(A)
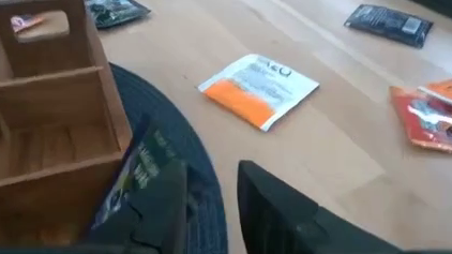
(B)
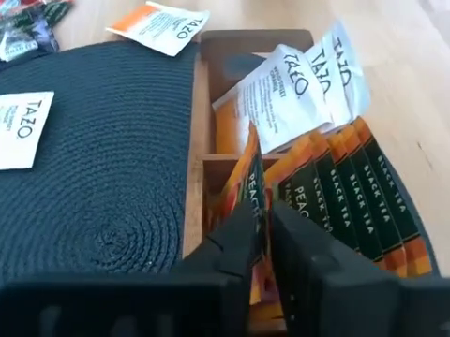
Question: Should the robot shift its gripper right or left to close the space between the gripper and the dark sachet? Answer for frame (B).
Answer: left

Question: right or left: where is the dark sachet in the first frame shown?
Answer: right

